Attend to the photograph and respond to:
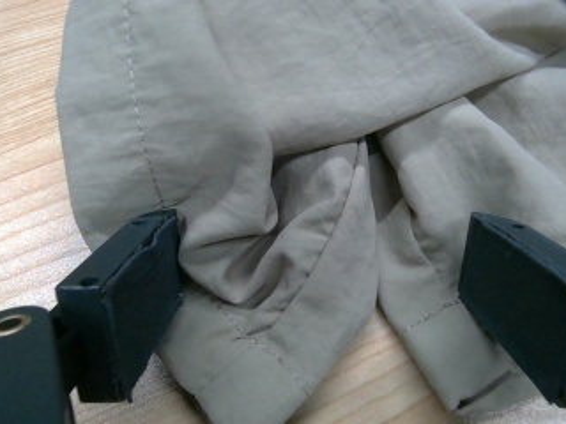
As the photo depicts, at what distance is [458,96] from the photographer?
10.5cm

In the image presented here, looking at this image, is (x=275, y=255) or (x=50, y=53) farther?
(x=50, y=53)

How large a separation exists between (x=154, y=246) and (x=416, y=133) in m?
0.072

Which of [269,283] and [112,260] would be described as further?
[269,283]

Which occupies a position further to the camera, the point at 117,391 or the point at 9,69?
the point at 9,69

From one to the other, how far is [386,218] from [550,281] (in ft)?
0.138

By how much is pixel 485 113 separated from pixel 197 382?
105 mm

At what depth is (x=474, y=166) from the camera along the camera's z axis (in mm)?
98

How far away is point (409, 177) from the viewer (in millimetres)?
99

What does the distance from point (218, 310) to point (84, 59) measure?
65mm

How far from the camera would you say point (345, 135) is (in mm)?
96

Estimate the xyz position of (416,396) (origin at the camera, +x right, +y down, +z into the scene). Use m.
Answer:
(0.032, 0.044, 0.091)

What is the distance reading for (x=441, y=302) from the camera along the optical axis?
90 mm

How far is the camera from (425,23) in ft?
0.330

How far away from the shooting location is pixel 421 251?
9.5cm

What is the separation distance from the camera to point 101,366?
6.2 centimetres

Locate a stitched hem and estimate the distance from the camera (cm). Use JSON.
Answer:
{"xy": [262, 371], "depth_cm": 8.0}

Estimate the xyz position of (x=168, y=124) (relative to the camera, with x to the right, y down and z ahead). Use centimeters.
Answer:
(-2.5, -1.9, 8.5)
